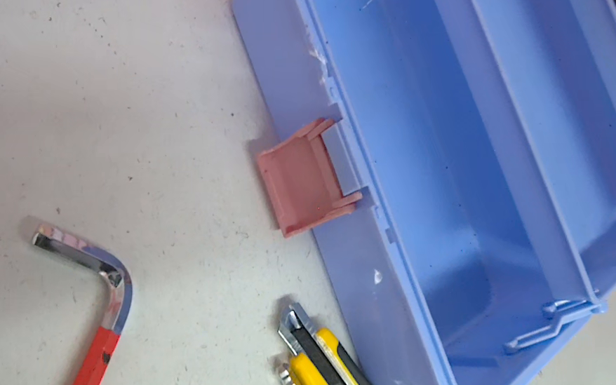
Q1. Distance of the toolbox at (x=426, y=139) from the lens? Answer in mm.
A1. 357 millimeters or so.

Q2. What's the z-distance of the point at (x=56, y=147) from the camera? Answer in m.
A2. The point at (x=56, y=147) sits about 0.223 meters away.

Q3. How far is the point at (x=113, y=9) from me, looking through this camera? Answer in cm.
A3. It's about 25.5 centimeters away.

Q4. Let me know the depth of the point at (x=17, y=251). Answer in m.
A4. About 0.204 meters from the camera.

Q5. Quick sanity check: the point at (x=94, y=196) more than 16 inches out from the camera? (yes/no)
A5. no

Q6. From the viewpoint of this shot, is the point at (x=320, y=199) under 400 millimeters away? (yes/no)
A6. yes

